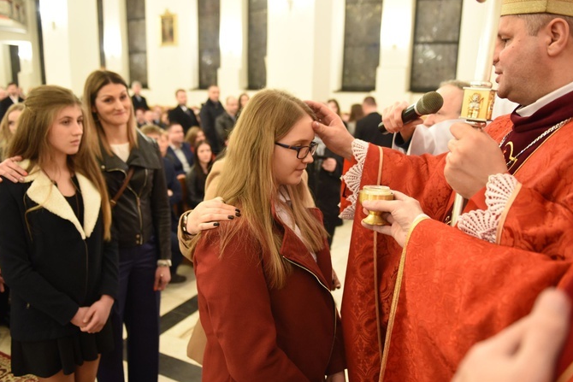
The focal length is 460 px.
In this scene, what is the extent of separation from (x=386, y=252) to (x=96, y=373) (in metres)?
1.62

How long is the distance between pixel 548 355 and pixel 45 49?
40.0 ft

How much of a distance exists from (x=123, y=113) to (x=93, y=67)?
373 inches

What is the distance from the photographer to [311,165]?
14.1 ft

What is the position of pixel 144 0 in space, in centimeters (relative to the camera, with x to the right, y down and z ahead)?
(-426, -574, 1386)

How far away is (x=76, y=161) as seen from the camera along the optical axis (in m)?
2.21

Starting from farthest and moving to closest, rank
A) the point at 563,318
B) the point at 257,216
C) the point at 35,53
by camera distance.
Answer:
the point at 35,53 > the point at 257,216 > the point at 563,318

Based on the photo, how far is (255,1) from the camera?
495 inches

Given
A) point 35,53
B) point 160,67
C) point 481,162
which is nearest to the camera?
point 481,162

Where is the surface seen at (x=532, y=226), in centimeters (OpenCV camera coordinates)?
(55, 8, 106)

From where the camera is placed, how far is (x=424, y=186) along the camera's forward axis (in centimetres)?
174

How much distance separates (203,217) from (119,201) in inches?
49.7

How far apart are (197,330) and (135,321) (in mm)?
784

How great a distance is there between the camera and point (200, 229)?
1.40 metres

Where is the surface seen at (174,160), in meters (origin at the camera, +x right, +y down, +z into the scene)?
(-1.48, -0.40, 6.05)

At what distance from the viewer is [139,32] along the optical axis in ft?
46.8

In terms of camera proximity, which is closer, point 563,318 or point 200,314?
point 563,318

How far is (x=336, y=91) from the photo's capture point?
12.1 metres

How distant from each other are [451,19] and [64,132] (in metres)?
10.8

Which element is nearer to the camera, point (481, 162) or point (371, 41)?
point (481, 162)

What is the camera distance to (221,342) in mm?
1328

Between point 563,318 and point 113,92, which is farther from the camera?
point 113,92

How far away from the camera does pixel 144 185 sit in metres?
2.59
